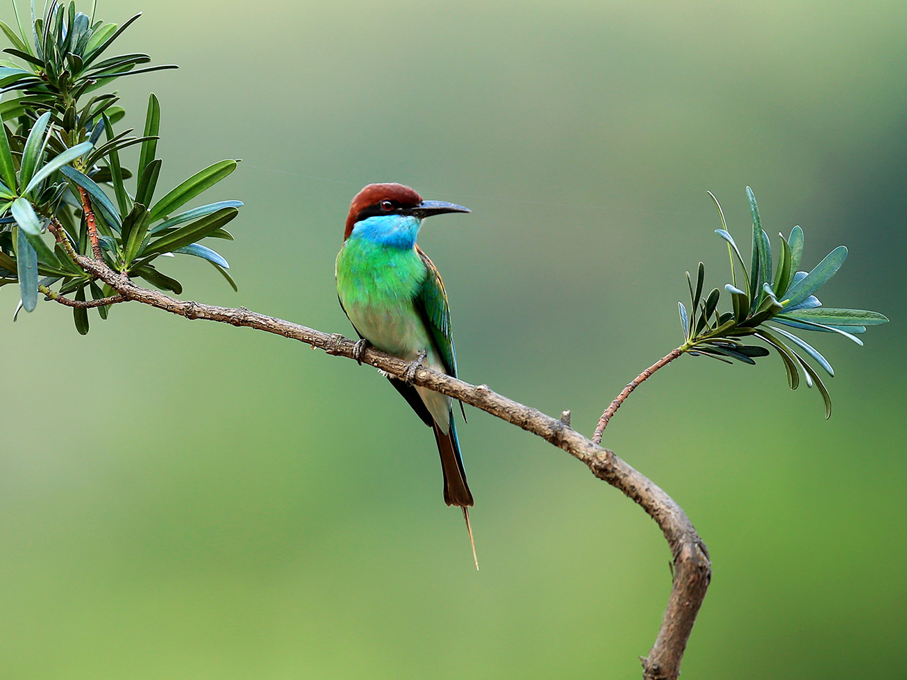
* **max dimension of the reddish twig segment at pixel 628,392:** 7.1 centimeters
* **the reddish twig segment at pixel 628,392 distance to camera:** 62.2 centimeters
